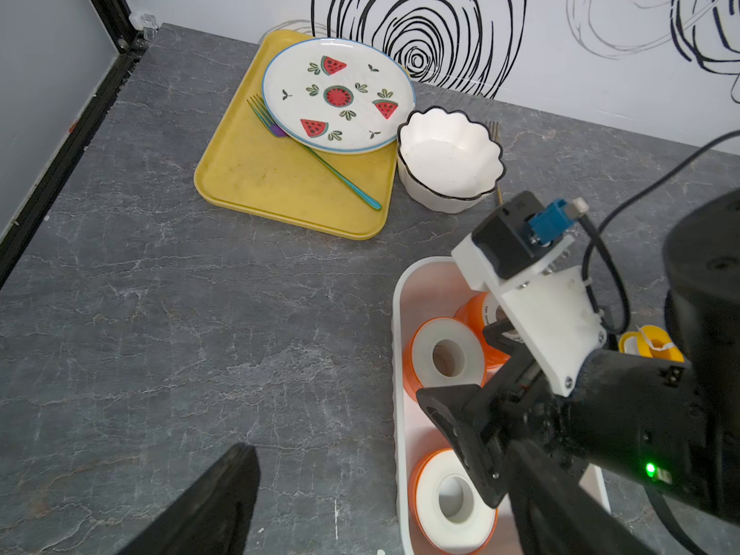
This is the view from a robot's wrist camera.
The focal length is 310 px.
| the teal fork vertical misalignment, end effector frame | 9.2 centimetres up. |
| the teal fork forward separation from the jaw tips along the approach axis | 39.7 centimetres. |
| lateral correction for the teal fork | Left. |
